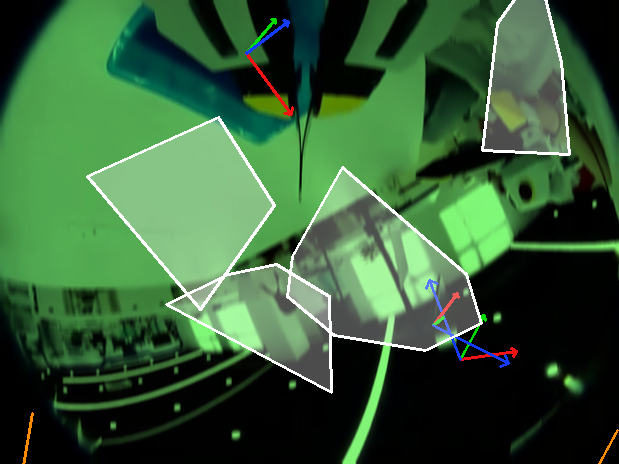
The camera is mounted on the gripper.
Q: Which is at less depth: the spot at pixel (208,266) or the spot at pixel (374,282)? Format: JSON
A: {"result": "spot at pixel (208,266)"}
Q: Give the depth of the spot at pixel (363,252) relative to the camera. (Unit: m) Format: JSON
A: {"result_m": 2.9}
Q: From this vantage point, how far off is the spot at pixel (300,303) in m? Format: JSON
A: {"result_m": 4.3}
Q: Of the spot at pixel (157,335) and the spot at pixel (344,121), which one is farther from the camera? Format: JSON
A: {"result": "spot at pixel (157,335)"}
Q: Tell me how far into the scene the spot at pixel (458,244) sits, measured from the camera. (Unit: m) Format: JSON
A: {"result_m": 3.3}
